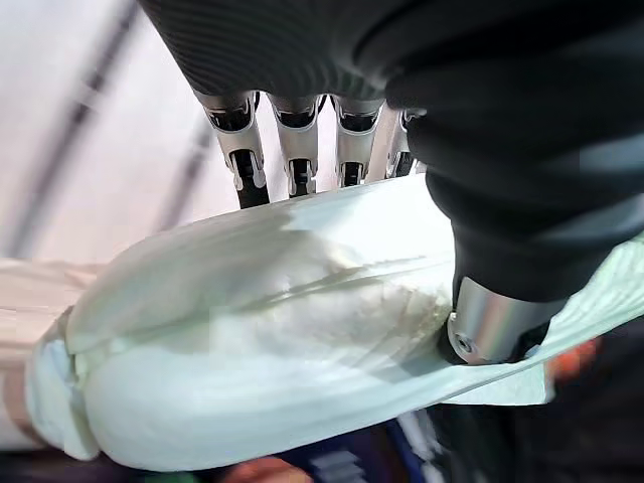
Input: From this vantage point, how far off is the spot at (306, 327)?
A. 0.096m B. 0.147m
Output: A.
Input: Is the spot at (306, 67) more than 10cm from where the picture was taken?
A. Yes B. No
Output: B.
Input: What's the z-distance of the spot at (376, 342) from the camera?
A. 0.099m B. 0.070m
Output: A.
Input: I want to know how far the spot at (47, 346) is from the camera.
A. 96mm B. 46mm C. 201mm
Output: A.
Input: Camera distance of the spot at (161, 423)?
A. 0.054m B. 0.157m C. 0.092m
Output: C.
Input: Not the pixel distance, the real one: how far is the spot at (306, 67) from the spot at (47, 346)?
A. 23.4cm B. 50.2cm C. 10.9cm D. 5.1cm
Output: C.
